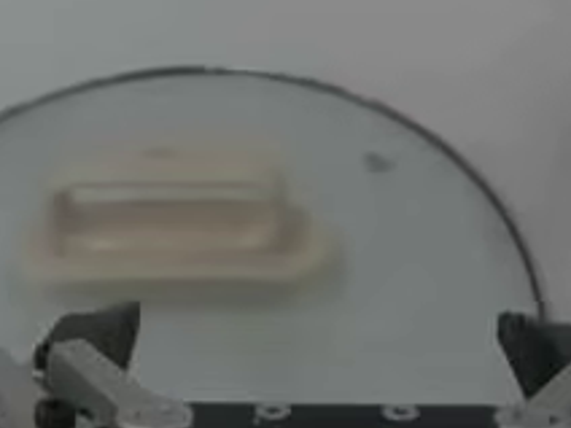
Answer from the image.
| nearest pick (the cream handle @ <173, 219>, the surface at <308, 144>) | cream handle @ <173, 219> |
| farther one between the surface at <475, 310> and the surface at <469, 71> | surface at <469, 71> |
| lens-to-surface at <461, 187> distance (cm) | 37.6 |
| depth at the surface at <216, 44> (cm) | 46.1 |
| the surface at <542, 300> distance to camera (cm) | 33.8 |
| the surface at <391, 391> depth value (cm) | 31.0 |
